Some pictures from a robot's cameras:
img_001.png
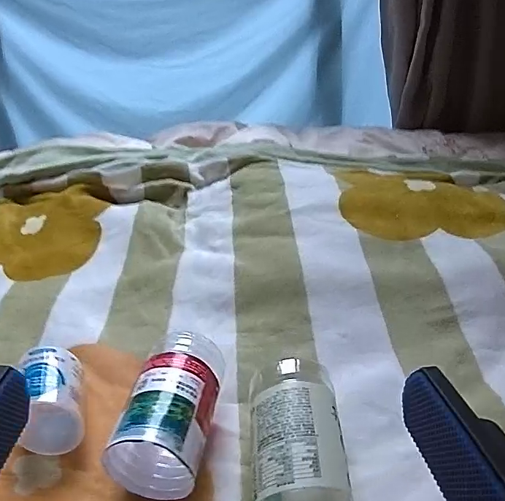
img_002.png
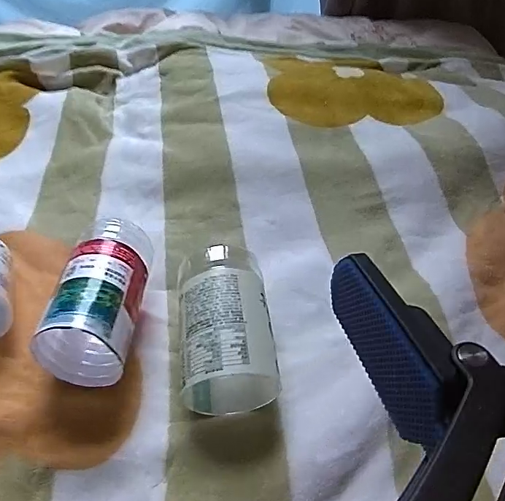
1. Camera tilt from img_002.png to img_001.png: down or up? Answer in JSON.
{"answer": "up"}
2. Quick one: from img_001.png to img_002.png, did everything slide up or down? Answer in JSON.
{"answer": "up"}
